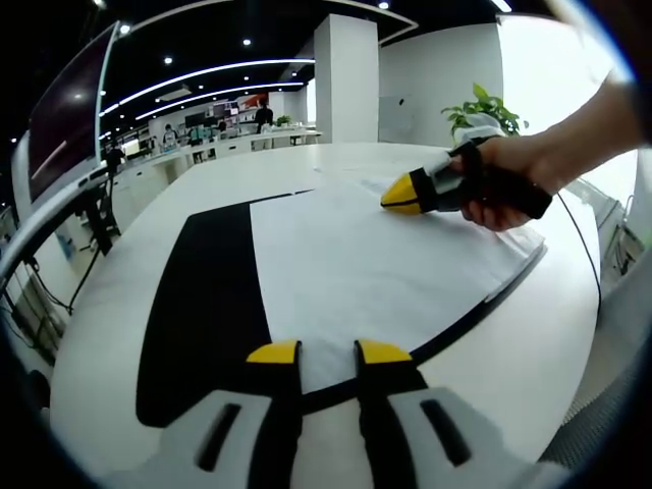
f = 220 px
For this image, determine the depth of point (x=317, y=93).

around 2.59 m

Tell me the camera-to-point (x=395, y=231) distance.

around 0.22 m

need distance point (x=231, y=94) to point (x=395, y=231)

around 7.29 m

